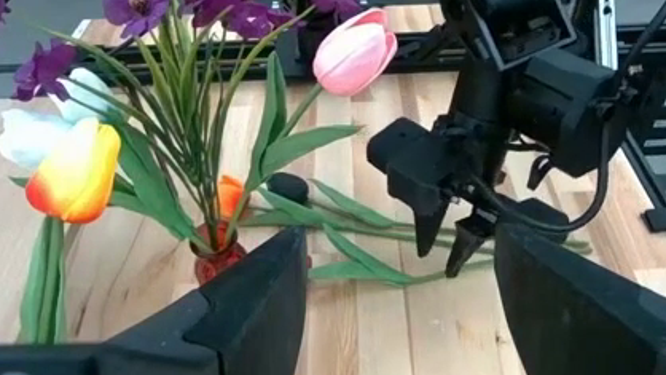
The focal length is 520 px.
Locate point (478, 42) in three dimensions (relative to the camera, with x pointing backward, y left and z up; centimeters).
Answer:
(-35.3, -10.3, 10.2)

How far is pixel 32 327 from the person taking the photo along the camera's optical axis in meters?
0.24

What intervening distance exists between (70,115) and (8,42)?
8.633ft

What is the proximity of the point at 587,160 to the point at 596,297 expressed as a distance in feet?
0.99

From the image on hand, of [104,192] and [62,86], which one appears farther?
[62,86]

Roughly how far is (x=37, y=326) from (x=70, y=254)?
0.34 m

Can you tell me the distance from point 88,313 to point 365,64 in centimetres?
39.5

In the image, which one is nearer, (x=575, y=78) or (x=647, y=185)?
(x=575, y=78)

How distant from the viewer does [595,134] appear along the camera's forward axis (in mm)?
329

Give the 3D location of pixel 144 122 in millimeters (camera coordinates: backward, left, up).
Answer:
(-340, 122, 43)

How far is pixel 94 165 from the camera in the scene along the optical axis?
0.23m

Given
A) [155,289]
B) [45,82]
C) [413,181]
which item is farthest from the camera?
[155,289]

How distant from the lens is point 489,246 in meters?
0.52

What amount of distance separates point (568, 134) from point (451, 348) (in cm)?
22.0

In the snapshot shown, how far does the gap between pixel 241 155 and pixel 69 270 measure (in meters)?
0.22

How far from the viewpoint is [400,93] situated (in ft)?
2.26

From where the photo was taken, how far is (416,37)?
734mm

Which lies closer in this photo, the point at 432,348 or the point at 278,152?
the point at 278,152

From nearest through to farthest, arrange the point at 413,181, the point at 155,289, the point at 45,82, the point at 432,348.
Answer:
the point at 45,82 → the point at 413,181 → the point at 432,348 → the point at 155,289

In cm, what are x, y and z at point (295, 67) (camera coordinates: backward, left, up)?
(-70.7, 5.1, 16.5)

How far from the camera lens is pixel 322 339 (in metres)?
0.47

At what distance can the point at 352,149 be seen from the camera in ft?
2.05

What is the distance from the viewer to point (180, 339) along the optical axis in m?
0.06
